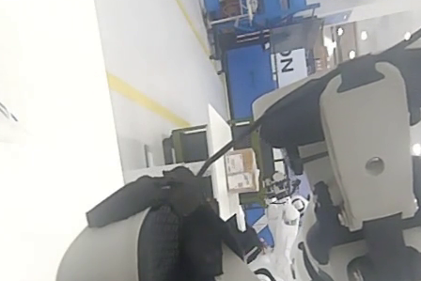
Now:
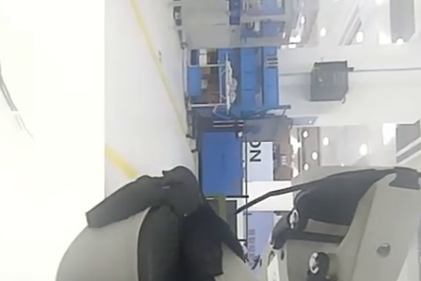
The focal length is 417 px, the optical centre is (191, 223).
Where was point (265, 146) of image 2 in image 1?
[296, 53]
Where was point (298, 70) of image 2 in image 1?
out of view
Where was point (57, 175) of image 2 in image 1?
[67, 158]
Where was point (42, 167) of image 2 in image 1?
[49, 157]
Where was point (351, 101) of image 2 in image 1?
out of view
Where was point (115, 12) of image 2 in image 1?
out of view
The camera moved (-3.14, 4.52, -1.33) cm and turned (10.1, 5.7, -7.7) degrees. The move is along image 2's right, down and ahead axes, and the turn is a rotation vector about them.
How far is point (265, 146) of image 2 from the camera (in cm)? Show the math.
Match in image 1: (296, 53)
Lens distortion: small
Without the rotation = (296, 53) rotated by (-10.1, -5.7, 7.7) degrees = (264, 148)
Disparity in y = 148 − 146 = 2 px, too small to triangulate
Depth ≈ 657.1 cm
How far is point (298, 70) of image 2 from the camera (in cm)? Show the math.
Match in image 1: out of view, so can't triangulate
Depth ≈ 570.9 cm
